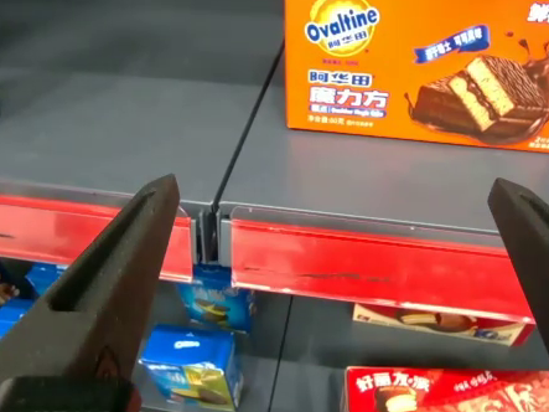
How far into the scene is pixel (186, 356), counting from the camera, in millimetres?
Maybe 508 millimetres.
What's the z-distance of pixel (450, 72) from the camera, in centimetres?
Close to 24.4 centimetres.
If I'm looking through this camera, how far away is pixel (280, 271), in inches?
About 9.6 inches from the camera.
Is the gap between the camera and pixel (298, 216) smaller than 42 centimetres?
Yes
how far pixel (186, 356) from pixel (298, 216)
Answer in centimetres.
Just about 34.7 centimetres.
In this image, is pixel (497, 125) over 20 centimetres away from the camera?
Yes
